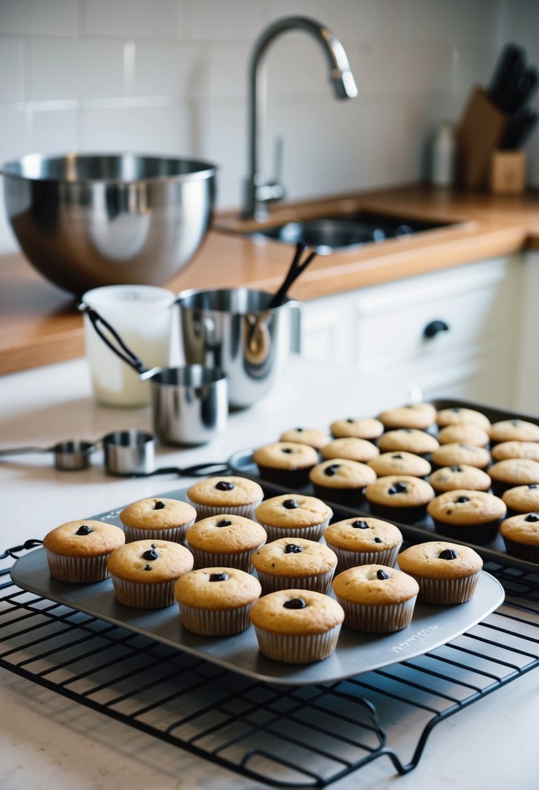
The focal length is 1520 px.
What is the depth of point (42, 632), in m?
1.18
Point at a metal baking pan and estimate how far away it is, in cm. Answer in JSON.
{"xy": [244, 644], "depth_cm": 111.9}
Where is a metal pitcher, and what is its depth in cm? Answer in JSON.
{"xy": [239, 338], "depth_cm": 159.8}
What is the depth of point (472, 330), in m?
2.44
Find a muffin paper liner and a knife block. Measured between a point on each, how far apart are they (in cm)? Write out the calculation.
Muffin paper liner: at (297, 646), depth ≈ 107.8 cm
Knife block: at (478, 139), depth ≈ 288.0 cm
Difference across the image ≈ 76.2 cm
Depth difference = 288.0 − 107.8 = 180.2 cm
Straight-line distance = √(difference across the image² + depth difference²) = √(76.2² + 180.2²) = 195.6 cm
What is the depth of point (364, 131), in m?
2.79
